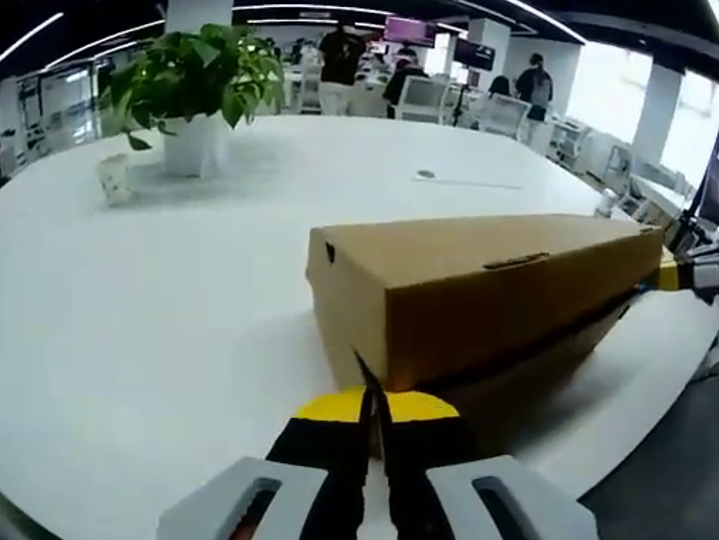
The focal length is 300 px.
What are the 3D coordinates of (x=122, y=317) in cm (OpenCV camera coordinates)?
(-25.3, 5.4, 24.4)

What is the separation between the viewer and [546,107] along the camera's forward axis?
2711mm

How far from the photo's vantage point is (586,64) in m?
3.28

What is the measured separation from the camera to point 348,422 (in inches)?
3.42

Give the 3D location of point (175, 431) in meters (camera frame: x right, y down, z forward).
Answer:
(-0.143, 0.125, 0.175)

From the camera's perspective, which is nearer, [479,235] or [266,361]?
[479,235]

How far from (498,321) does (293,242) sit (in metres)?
0.30

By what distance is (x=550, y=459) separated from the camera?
0.17 metres

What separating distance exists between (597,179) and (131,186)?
5.44 metres

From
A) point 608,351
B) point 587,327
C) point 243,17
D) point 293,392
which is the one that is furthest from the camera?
point 243,17

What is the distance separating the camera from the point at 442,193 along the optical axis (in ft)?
1.75

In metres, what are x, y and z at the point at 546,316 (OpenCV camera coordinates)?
(0.088, 0.023, 0.122)

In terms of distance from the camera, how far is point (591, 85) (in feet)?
10.91

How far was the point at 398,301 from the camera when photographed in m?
0.10

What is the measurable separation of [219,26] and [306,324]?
0.48 meters

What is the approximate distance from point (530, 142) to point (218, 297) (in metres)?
4.01

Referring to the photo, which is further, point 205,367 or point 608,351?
point 608,351

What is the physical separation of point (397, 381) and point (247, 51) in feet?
2.02

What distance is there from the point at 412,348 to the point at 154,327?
26.6 centimetres

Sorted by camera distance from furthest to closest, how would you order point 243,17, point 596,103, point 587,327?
point 243,17 > point 596,103 > point 587,327

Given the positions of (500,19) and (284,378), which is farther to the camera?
(500,19)

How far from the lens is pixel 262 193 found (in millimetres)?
468

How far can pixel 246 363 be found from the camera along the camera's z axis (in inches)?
9.22
